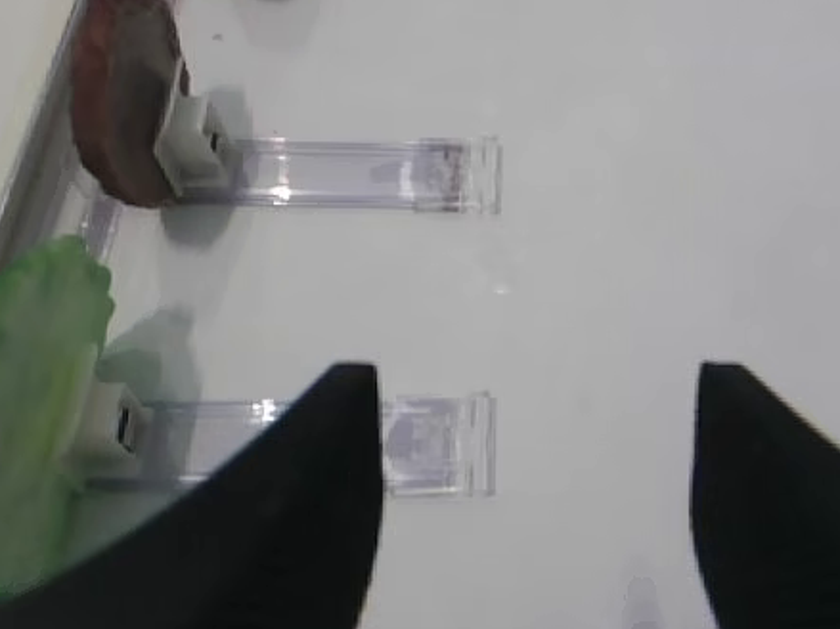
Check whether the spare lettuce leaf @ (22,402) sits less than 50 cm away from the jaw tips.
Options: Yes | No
Yes
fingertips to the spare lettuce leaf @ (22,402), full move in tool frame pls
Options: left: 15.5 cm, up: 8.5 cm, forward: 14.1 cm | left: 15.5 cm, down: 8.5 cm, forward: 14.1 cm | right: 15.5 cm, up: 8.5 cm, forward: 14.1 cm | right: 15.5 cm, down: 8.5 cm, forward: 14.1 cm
left: 15.5 cm, down: 8.5 cm, forward: 14.1 cm
